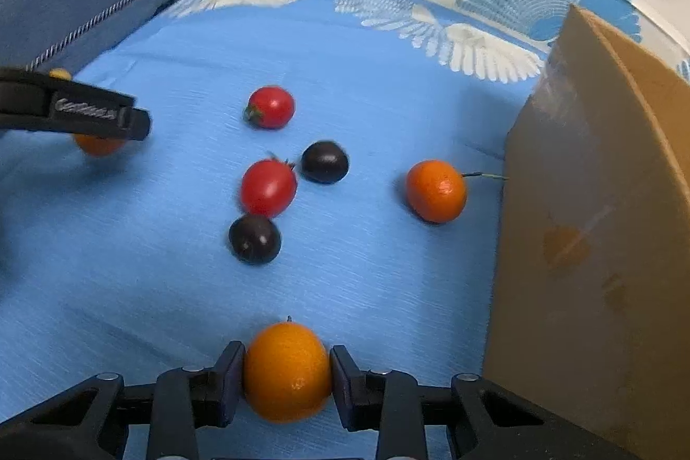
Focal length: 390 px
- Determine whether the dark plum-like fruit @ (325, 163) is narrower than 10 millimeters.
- nope
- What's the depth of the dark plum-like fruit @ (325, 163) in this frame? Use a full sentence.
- The dark plum-like fruit @ (325, 163) is at a depth of 229 millimeters.
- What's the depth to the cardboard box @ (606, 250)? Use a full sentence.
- Measured from the camera, the cardboard box @ (606, 250) is 109 millimeters away.
